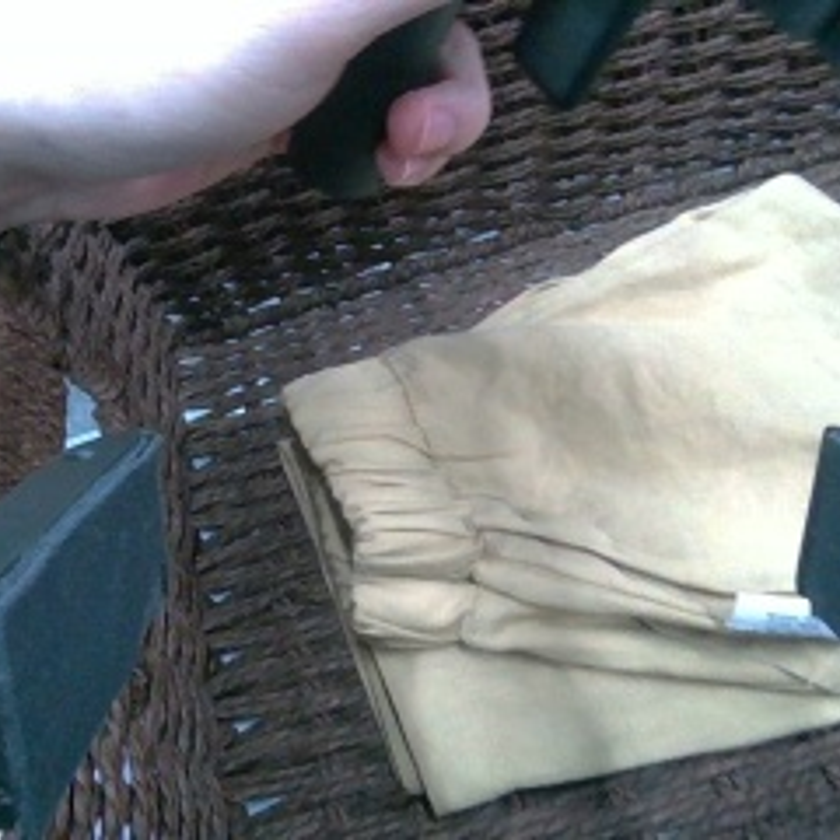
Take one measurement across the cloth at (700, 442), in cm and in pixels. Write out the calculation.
Actual size ≈ 16.4 cm
Edges: (619, 254), (822, 723)
Size in the image = √((822 − 619)² + (723 − 254)²) = 511 px
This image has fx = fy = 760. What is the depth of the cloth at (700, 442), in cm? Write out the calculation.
Distance from the camera = focal length × actual size / size in the image = 760 × 16.4 / 511 = 24.4 cm
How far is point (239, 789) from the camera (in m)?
0.213
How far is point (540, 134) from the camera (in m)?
0.291
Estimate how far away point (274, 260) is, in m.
0.305
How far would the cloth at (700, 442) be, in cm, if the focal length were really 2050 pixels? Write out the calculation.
Distance from the camera = focal length × actual size / size in the image = 2050 × 16.4 / 511 = 65.8 cm
